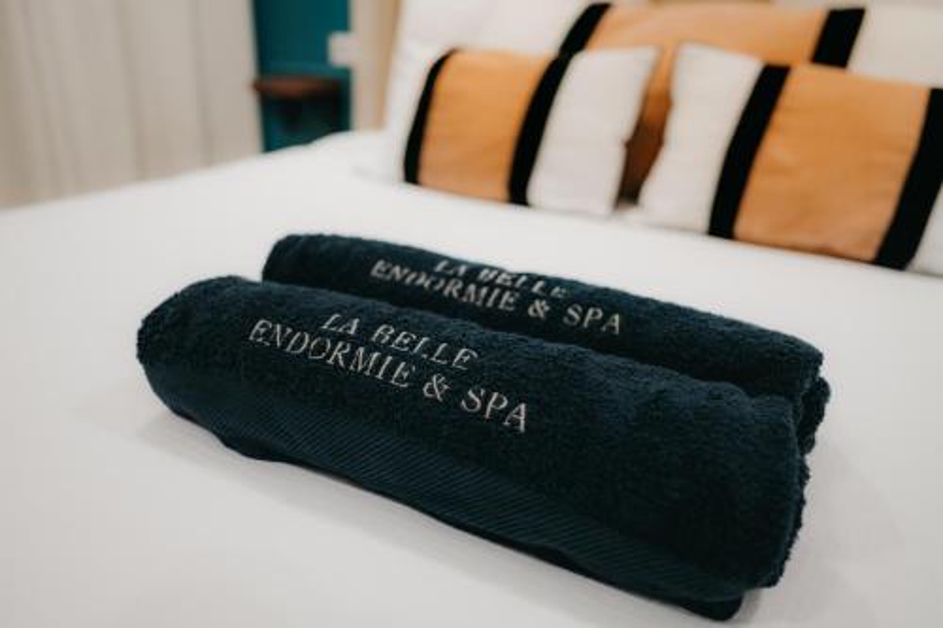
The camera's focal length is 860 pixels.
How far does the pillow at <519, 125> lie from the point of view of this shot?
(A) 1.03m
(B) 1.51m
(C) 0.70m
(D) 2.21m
(B) 1.51m
